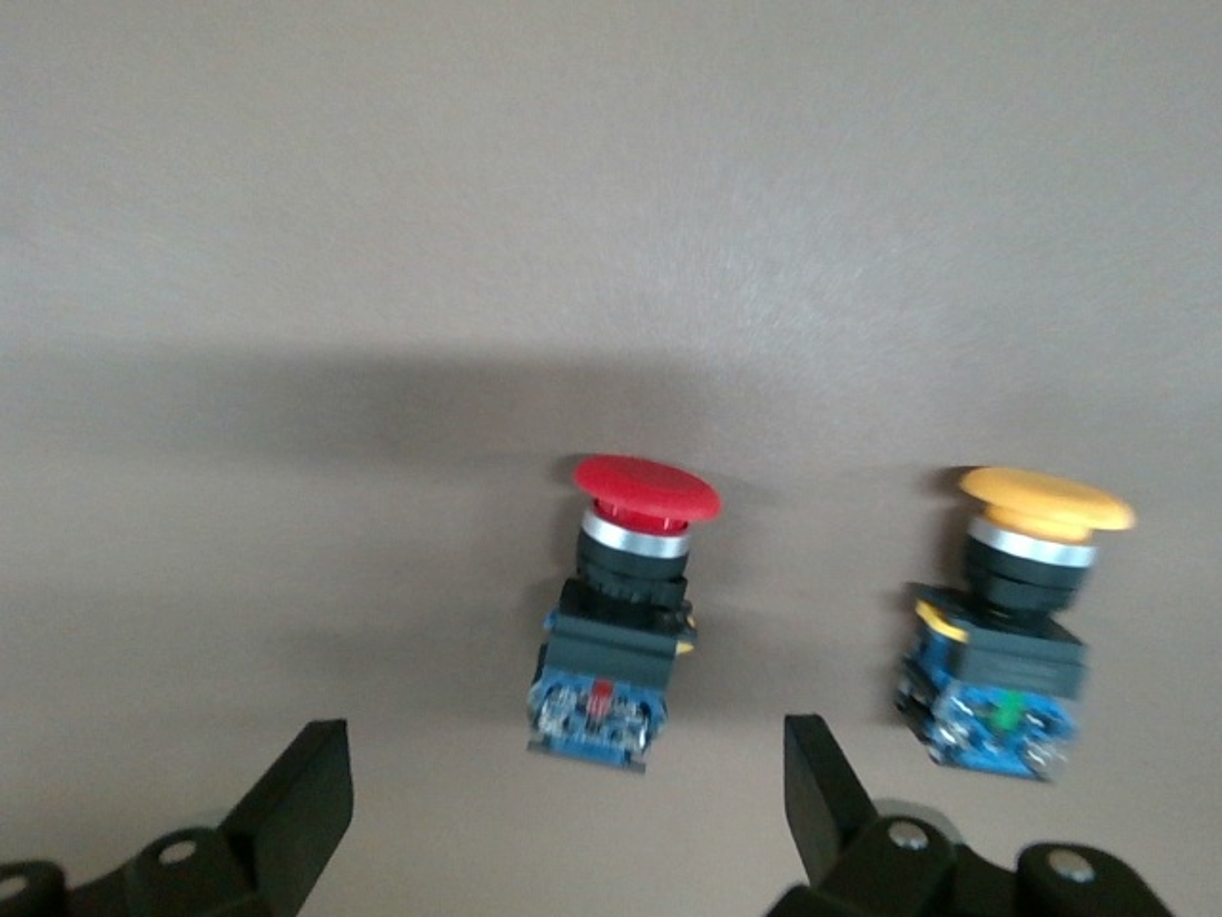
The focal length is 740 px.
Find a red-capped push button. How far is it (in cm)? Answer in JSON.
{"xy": [642, 495], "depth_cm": 17.9}
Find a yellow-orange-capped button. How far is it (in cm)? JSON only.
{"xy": [1037, 505], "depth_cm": 18.0}
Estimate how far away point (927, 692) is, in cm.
19.9
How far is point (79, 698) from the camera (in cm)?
21.8
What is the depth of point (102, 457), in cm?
20.6
